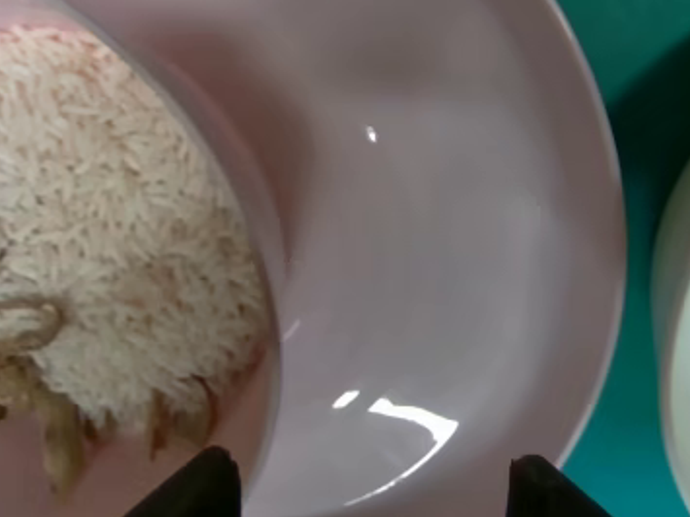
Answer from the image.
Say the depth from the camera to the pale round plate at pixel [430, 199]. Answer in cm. Roughly 13.7 cm
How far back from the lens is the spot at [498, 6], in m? Roughly 0.120 m
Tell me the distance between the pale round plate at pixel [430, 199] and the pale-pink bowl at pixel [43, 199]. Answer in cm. Roughly 8.2 cm
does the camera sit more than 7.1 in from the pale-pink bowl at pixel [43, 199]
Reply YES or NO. NO
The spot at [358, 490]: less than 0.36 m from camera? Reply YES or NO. YES
